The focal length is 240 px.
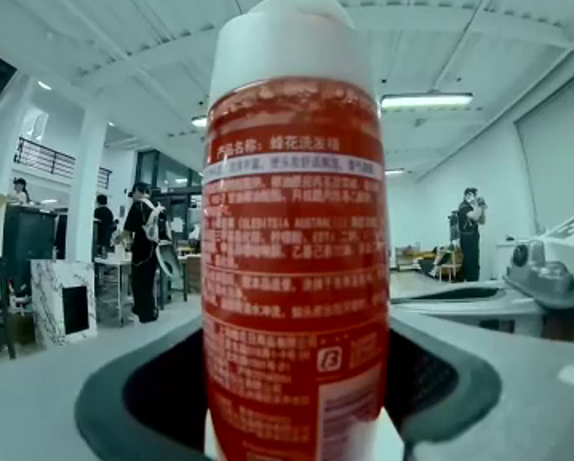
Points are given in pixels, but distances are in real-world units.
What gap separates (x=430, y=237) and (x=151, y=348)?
6083 mm

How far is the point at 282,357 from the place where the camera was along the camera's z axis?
0.068 metres

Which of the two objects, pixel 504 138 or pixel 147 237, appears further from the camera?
pixel 504 138

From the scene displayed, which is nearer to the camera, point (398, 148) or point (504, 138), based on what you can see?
point (504, 138)

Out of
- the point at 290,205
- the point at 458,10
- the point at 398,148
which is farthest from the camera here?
the point at 398,148

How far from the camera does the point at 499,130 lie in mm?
2910

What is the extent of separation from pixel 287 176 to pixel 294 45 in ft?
0.132

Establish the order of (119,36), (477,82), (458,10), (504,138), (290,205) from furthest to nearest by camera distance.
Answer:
(504,138) > (477,82) > (119,36) > (458,10) > (290,205)

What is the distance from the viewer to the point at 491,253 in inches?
134.24

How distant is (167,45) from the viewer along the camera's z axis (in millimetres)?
1704

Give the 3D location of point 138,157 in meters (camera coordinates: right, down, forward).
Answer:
(-3.873, -1.792, 5.527)

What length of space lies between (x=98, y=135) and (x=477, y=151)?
19.217 ft

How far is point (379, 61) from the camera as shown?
2.071m

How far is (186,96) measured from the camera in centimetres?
263.5

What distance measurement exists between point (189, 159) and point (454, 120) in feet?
15.402

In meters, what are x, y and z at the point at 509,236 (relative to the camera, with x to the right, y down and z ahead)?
(3.423, 0.200, 2.998)

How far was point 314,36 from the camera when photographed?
59 millimetres

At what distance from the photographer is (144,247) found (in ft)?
8.172

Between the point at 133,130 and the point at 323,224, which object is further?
the point at 133,130

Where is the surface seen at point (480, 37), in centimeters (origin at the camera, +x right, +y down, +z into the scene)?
(193.5, -182.8, 153.9)

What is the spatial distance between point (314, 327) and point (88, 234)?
3093mm

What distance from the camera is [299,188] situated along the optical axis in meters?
0.063
